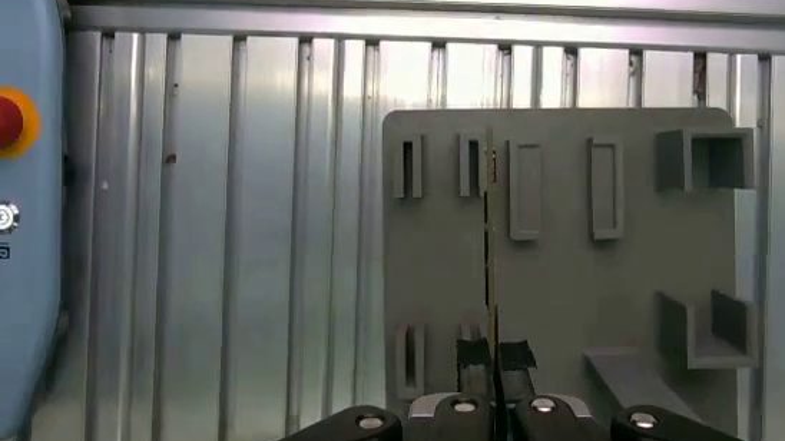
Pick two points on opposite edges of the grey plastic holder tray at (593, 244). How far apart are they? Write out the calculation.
True span ≈ 20.7 cm
Edge pixels: (386, 271), (734, 269)
Apparent span = √((734 - 386)² + (271 - 269)²) = 348 px
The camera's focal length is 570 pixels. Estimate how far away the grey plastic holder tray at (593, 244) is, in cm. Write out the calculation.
Distance from the camera = focal length × true span / apparent span = 570 × 20.7 / 348 = 33.9 cm
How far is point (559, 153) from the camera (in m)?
0.333
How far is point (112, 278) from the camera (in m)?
0.336
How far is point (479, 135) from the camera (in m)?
0.320
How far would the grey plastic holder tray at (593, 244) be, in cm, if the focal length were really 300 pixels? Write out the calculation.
Distance from the camera = focal length × true span / apparent span = 300 × 20.7 / 348 = 17.8 cm
